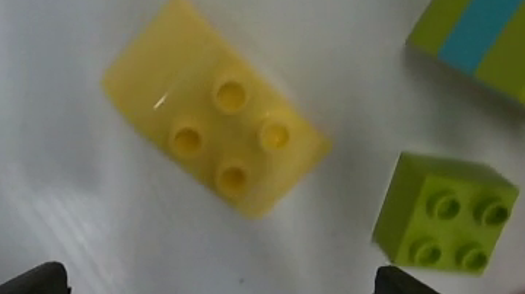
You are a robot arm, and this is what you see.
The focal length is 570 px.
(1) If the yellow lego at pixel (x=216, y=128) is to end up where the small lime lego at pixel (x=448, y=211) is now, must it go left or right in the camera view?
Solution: right
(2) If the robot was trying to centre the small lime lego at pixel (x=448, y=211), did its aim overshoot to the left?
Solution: yes
